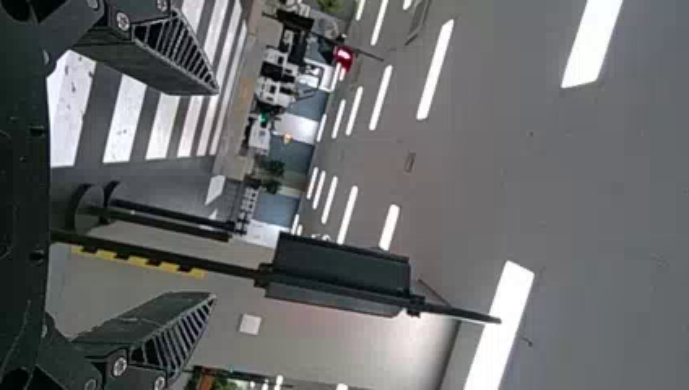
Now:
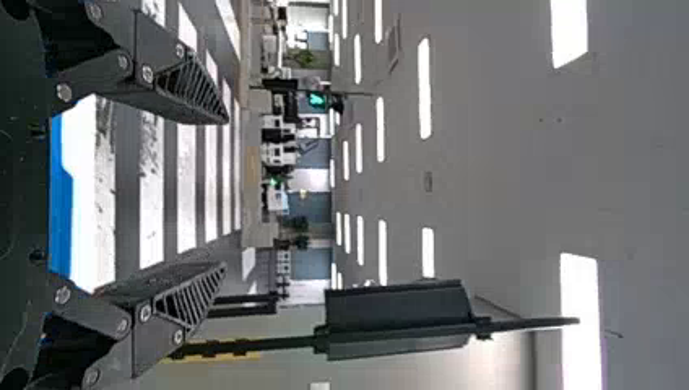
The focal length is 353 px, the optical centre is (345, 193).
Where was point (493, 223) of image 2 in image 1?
[456, 217]
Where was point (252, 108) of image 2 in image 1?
[260, 36]
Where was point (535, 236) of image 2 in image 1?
[489, 239]
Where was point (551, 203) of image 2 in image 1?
[513, 214]
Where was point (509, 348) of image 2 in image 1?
[433, 330]
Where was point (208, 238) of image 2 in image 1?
[180, 153]
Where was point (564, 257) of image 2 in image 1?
[508, 265]
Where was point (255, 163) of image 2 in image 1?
[248, 93]
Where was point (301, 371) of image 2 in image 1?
[238, 300]
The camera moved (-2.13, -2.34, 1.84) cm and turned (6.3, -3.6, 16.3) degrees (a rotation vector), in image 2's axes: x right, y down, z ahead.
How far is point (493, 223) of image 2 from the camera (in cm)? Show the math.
In image 1: (456, 217)
Lens distortion: small
Corrected for the turn = (456, 217) rotated by (-6.3, 3.6, -16.3) degrees = (490, 220)
Parallax in x = 490 - 493 = -3 px, too small to triangulate
Depth: about 300.4 cm
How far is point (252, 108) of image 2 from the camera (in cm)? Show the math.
In image 1: (260, 36)
Lens distortion: small
Corrected for the turn = (260, 36) rotated by (-6.3, 3.6, -16.3) degrees = (253, 107)
Parallax in x = 253 - 252 = 1 px, too small to triangulate
Depth: about 606.9 cm
